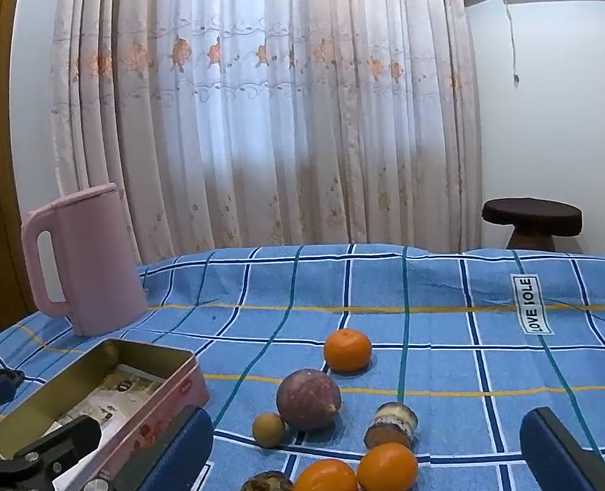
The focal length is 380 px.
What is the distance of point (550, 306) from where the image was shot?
373 millimetres

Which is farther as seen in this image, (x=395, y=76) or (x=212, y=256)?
(x=395, y=76)

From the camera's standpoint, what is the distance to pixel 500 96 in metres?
2.18

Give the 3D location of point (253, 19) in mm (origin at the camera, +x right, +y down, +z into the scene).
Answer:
(-222, -886, 1259)

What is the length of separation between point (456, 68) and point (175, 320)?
7.706 feet

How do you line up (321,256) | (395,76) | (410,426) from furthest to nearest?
1. (395,76)
2. (321,256)
3. (410,426)

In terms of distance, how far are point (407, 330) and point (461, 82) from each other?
2.30 metres

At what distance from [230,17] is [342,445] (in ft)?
4.82

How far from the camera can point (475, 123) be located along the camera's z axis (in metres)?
2.23

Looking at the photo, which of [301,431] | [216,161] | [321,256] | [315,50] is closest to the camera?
[301,431]

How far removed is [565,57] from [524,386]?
2518mm

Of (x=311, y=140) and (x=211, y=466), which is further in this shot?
(x=311, y=140)

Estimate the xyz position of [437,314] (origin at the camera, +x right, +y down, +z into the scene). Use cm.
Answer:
(16.1, 8.1, 42.0)

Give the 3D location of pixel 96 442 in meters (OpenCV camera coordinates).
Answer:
(-0.106, 0.090, 0.145)

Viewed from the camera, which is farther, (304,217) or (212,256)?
(304,217)

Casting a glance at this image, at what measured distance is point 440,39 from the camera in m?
1.96

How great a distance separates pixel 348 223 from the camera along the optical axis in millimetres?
1661

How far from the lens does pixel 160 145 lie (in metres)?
1.15

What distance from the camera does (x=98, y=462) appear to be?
0.663 feet

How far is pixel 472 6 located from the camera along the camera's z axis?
83.09 inches

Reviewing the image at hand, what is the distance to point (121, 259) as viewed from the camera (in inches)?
21.00

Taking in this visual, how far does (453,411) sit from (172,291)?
482 millimetres

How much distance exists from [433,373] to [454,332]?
0.08 meters
